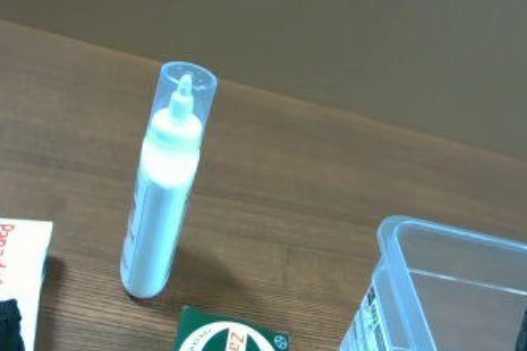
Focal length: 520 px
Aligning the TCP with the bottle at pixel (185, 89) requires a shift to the left.
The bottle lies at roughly 0.256 m from the camera.
